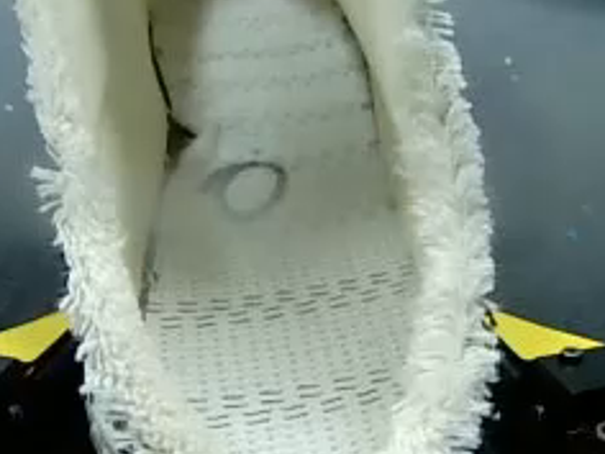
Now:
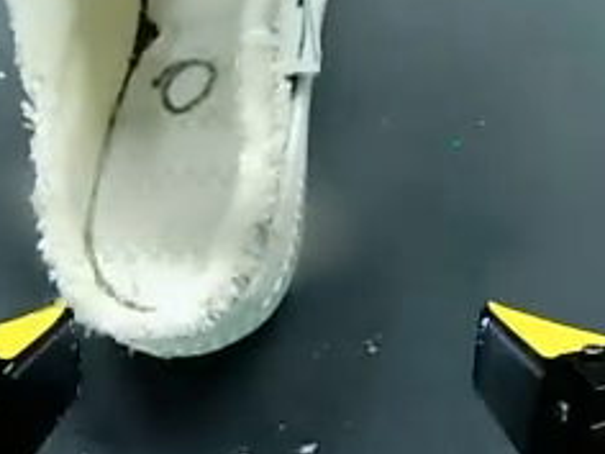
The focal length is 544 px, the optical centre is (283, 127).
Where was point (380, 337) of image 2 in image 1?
out of view
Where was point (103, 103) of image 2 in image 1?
[141, 208]
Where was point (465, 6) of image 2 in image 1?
[520, 96]
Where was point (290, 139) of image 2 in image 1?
[470, 187]
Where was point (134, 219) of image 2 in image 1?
[216, 362]
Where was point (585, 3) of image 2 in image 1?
out of view
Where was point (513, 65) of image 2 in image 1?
[589, 142]
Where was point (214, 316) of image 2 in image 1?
out of view
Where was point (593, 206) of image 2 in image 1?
out of view
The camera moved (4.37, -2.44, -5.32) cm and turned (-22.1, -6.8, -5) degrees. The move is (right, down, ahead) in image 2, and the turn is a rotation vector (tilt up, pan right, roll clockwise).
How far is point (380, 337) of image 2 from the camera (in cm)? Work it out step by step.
In image 1: out of view, so can't triangulate
Estimated depth ~ 16.0 cm
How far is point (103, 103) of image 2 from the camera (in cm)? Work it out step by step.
In image 1: (141, 208)
Lens distortion: too large to triangulate
Estimated depth ~ 18.0 cm
